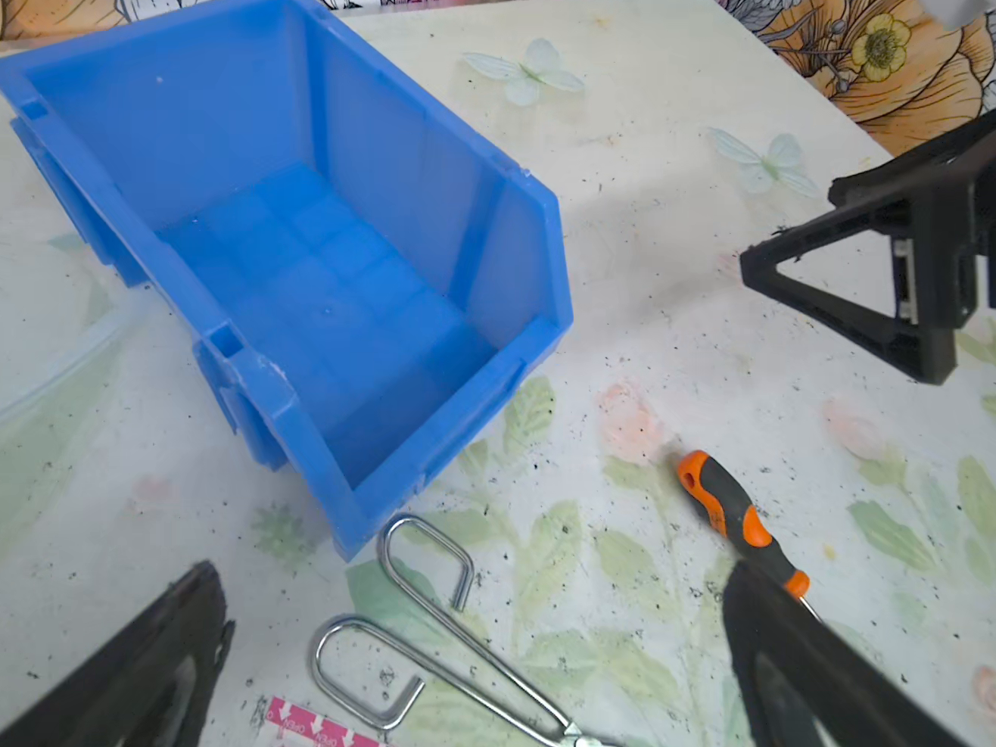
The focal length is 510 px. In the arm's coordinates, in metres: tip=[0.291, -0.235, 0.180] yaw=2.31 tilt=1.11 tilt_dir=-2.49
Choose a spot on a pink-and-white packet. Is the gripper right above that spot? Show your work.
Pink-and-white packet: pixel (300, 745)
Where the gripper would land: (407, 662)
Offset right in the image ≈ -0.041 m
Offset up in the image ≈ -0.027 m
Image right, in the arm's axes = (cos(yaw), sin(yaw)) = (cos(2.31), sin(2.31)) = (-0.674, 0.739)
Image up, in the arm's axes = (-sin(yaw), cos(yaw)) = (-0.739, -0.674)
Move = offset right · image right + offset up · image up = -0.041 · (-0.674, 0.739) + (-0.027) · (-0.739, -0.674) = (0.048, -0.012) m
New position = tip + move = (0.291, -0.235) + (0.048, -0.012) = (0.339, -0.247) m
Distance to move = √(0.048² + (-0.012)²) = 0.049 m
Lined up (within 0.02 m)? 0.049 ≥ 0.02, so no
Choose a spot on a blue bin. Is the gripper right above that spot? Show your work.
Blue bin: pixel (260, 172)
Where the gripper would land: (407, 662)
Offset right in the image ≈ -0.119 m
Offset up in the image ≈ 0.259 m
Image right, in the arm's axes = (cos(yaw), sin(yaw)) = (cos(2.31), sin(2.31)) = (-0.674, 0.739)
Image up, in the arm's axes = (-sin(yaw), cos(yaw)) = (-0.739, -0.674)
Move = offset right · image right + offset up · image up = -0.119 · (-0.674, 0.739) + 0.259 · (-0.739, -0.674) = (-0.111, -0.263) m
New position = tip + move = (0.291, -0.235) + (-0.111, -0.263) = (0.180, -0.498) m
Distance to move = √((-0.111)² + (-0.263)²) = 0.285 m
Lined up (within 0.02 m)? 0.285 ≥ 0.02, so no
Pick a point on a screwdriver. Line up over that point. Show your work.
Screwdriver: pixel (709, 483)
Where the gripper would land: (407, 662)
Offset right in the image ≈ 0.155 m
Offset up in the image ≈ 0.074 m
Image right, in the arm's axes = (cos(yaw), sin(yaw)) = (cos(2.31), sin(2.31)) = (-0.674, 0.739)
Image up, in the arm's axes = (-sin(yaw), cos(yaw)) = (-0.739, -0.674)
Move = offset right · image right + offset up · image up = 0.155 · (-0.674, 0.739) + 0.074 · (-0.739, -0.674) = (-0.159, 0.065) m
New position = tip + move = (0.291, -0.235) + (-0.159, 0.065) = (0.132, -0.170) m
Distance to move = √((-0.159)² + 0.065²) = 0.172 m
Lined up to begin with (within 0.02 m)? 0.172 ≥ 0.02, so no
